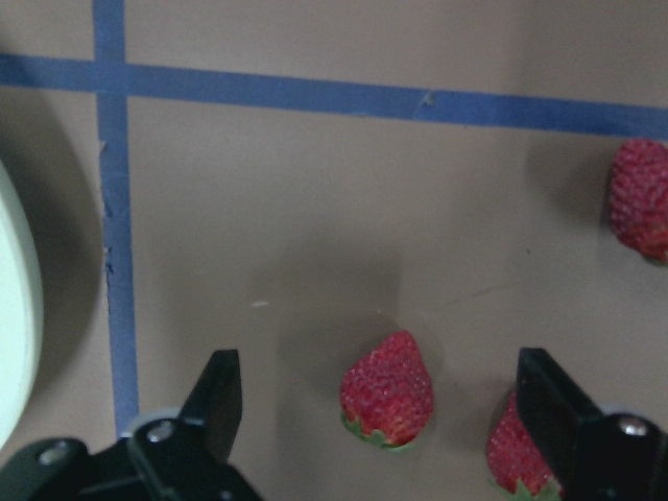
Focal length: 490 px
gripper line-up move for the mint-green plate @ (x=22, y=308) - Left by 11.6 cm; up by 1.9 cm.
